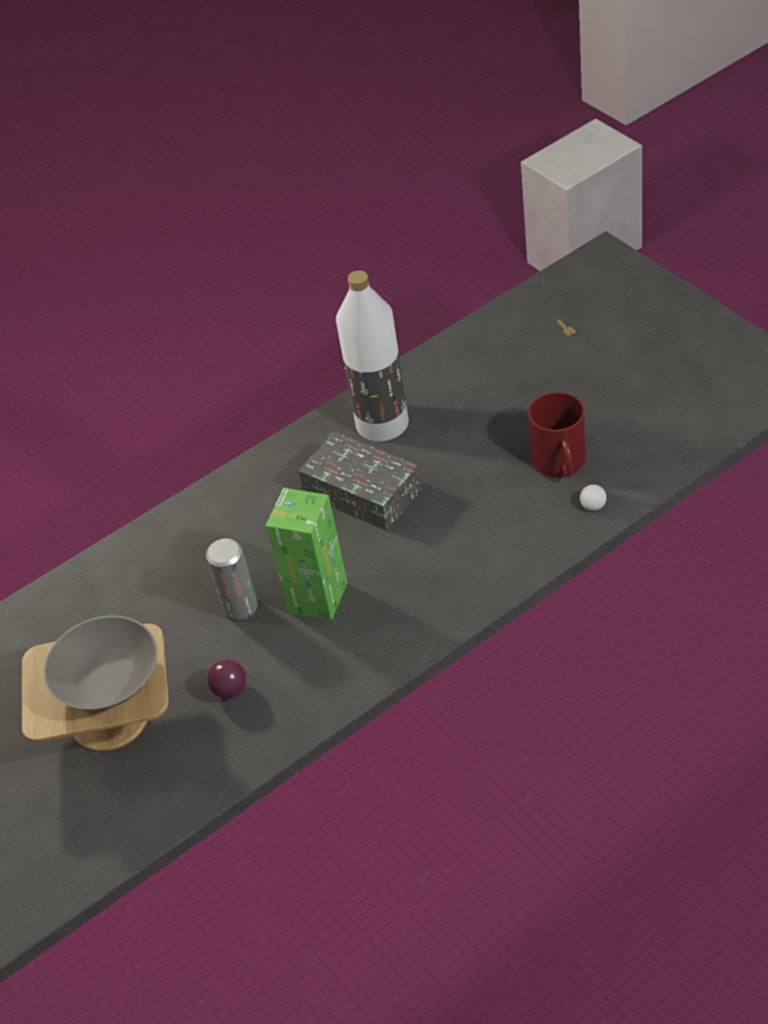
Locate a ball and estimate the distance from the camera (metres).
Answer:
[593,497], 2.381 metres

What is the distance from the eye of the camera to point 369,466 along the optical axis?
2448mm

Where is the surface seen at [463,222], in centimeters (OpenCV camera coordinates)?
(21.7, -78.9, 425.1)

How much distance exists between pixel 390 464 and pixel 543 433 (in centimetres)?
24.4

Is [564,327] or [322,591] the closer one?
[322,591]

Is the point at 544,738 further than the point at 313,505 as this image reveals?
Yes

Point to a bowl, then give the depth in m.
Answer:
[100,662], 2.200 m

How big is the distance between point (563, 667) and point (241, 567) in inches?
44.78

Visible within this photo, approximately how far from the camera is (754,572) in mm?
3328

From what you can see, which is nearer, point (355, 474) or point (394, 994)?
point (355, 474)

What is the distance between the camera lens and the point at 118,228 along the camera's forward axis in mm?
4421

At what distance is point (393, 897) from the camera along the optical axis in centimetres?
291.7

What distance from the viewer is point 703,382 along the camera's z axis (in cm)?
256.8

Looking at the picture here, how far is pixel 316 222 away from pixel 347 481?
204.7 cm

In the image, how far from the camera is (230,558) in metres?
2.253

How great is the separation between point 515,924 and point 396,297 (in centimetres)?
180.7

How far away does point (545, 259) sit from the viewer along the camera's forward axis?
13.179 feet

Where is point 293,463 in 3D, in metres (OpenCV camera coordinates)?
(-0.148, -0.079, 2.556)

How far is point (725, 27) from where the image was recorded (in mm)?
4487
